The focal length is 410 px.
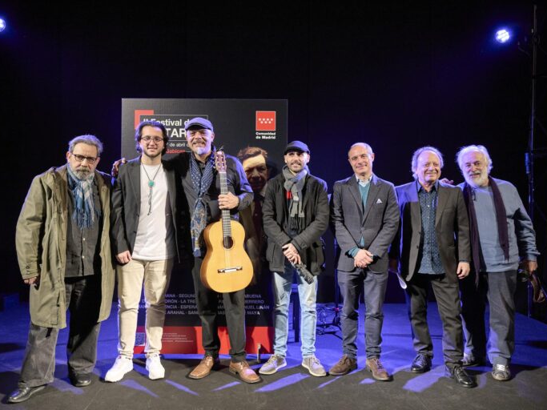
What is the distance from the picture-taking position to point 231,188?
3.25m

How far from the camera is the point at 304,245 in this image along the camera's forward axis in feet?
10.4

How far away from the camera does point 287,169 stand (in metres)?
3.33

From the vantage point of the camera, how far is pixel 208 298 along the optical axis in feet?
10.6

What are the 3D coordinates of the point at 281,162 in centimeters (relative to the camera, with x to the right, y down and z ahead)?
(7, -39, 378)

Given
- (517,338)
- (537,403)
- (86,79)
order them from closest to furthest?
(537,403), (517,338), (86,79)

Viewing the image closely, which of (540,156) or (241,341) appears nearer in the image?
(241,341)

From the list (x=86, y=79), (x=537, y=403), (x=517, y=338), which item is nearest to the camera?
(x=537, y=403)

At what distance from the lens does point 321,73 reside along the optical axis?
5791 mm

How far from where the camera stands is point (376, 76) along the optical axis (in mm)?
5865

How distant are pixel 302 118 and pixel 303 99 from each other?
0.27m

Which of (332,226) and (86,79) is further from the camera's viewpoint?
(86,79)

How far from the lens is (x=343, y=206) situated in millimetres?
3360

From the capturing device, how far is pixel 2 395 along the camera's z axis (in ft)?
9.44

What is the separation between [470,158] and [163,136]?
98.6 inches

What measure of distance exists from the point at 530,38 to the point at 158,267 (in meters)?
5.65

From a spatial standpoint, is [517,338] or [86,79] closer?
[517,338]

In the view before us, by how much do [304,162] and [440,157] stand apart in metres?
1.09

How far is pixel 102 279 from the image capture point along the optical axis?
2971 millimetres

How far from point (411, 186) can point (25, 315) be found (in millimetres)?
4904

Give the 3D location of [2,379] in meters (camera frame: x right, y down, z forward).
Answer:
(-2.14, 1.38, 3.15)

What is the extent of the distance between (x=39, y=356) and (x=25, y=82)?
4.34 meters

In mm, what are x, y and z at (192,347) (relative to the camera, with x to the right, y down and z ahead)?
(-742, 1302, 3705)
